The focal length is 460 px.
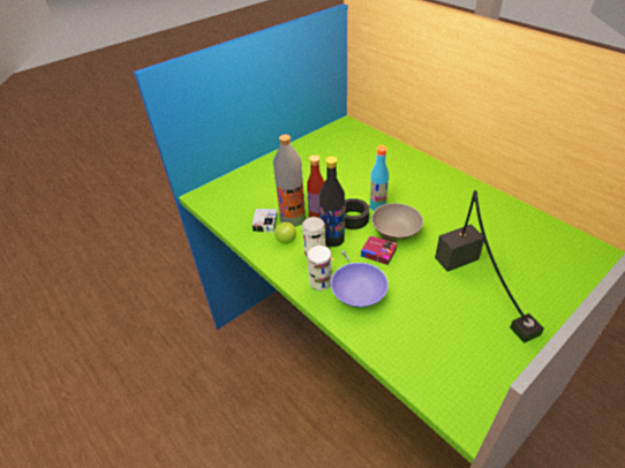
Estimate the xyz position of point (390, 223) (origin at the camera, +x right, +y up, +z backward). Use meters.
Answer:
(0.257, 0.036, -1.509)

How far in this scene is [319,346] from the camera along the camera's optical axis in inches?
83.05

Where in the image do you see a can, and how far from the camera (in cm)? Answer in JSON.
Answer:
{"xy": [313, 233], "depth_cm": 132.7}

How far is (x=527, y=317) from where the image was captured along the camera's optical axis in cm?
116.8

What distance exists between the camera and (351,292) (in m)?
1.30

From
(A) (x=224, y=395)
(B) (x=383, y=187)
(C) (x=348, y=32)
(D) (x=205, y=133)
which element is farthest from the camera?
(A) (x=224, y=395)

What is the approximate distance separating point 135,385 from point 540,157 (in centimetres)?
183.3

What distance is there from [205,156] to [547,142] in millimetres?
1134

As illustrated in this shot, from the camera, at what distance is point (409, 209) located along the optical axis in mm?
1497

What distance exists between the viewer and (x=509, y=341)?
116.0 centimetres

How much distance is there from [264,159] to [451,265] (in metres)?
0.87

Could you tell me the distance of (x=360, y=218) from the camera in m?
1.47

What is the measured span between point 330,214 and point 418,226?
304 millimetres

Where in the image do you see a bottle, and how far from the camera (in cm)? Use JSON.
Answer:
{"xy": [379, 180], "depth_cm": 147.4}

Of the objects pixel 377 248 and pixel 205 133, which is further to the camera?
pixel 205 133

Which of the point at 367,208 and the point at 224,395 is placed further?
the point at 224,395

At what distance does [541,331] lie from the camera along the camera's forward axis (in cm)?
114.8

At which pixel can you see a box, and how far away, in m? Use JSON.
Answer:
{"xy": [378, 250], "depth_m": 1.383}

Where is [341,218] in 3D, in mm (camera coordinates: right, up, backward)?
(89, 47, -1377)

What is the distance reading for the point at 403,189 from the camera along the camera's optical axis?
164.6 cm
